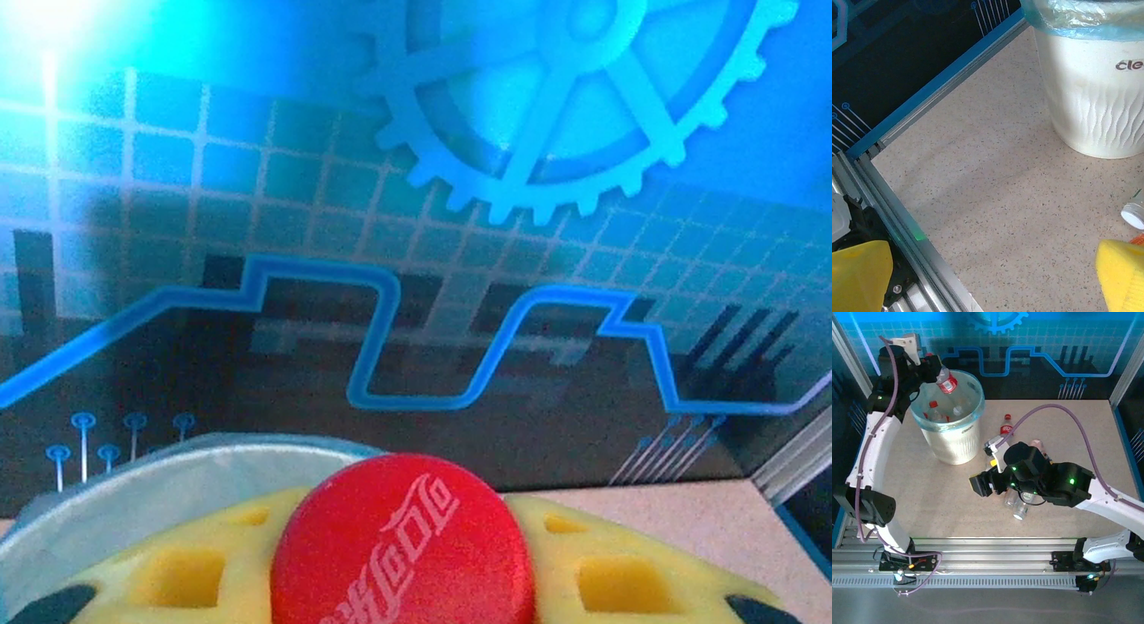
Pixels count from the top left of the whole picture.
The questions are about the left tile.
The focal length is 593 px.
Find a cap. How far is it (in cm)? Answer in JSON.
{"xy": [401, 568], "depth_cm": 6.7}
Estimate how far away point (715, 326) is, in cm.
58.0
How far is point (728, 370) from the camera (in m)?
0.64
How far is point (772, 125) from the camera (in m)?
0.43
